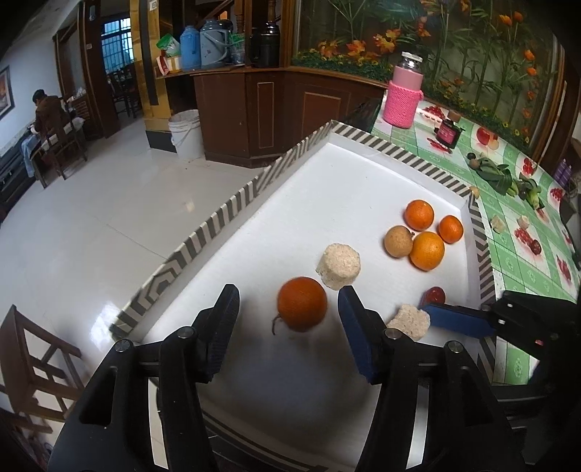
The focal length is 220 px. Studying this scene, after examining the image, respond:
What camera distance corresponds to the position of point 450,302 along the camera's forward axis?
0.499 feet

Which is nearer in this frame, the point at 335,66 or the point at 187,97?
the point at 335,66

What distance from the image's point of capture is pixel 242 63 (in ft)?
3.611

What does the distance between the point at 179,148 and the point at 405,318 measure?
1.886m

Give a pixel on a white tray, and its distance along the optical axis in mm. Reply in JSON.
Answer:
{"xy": [326, 189], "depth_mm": 226}

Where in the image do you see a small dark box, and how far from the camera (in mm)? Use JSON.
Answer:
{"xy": [448, 132], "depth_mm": 380}

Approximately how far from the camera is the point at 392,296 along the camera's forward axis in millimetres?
155

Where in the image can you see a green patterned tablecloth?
(519, 261)

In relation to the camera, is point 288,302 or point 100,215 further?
point 100,215

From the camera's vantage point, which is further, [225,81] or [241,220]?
[225,81]

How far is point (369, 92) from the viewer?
100.6 cm

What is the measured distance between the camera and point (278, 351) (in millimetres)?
125

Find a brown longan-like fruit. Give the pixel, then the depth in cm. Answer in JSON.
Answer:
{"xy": [398, 241], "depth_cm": 16.7}

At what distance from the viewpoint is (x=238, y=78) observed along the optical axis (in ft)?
3.465

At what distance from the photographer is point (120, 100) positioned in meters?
2.456

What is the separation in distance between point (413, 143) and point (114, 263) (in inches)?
56.90

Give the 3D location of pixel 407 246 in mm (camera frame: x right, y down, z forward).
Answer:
(98, 7, 165)

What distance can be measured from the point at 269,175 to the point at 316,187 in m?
0.061

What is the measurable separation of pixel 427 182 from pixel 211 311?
0.963 feet

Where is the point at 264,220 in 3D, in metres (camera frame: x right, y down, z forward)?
(-0.020, -0.015, 0.188)

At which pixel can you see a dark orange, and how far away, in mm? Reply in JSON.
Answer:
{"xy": [302, 303], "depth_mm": 118}

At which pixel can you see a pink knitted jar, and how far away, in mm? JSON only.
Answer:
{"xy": [403, 92], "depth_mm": 361}

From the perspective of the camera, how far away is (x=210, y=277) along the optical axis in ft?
0.487
